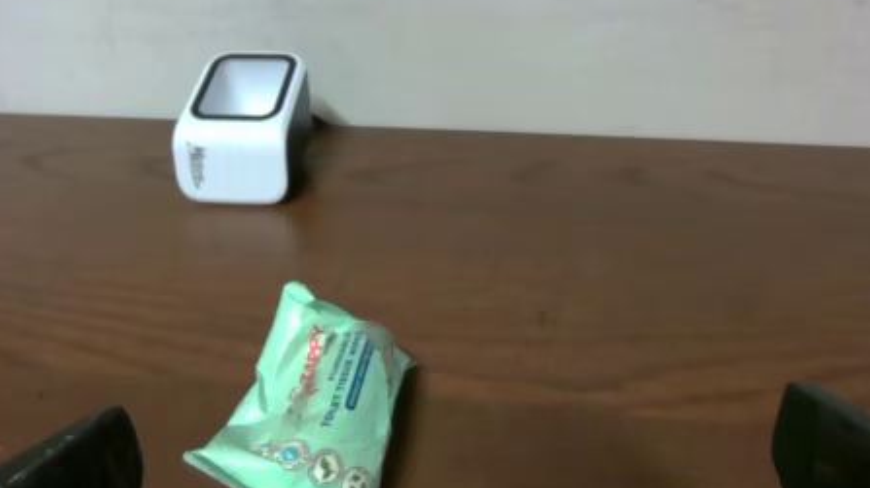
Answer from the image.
With respect to the fingers, the packet at pixel 294,455 is located on the left.
With respect to the fingers, the white box-shaped barcode scanner at pixel 246,119 is located on the left.
Only counting the approach direction, the packet at pixel 294,455 is forward of the fingertip plane by 11.1 cm.
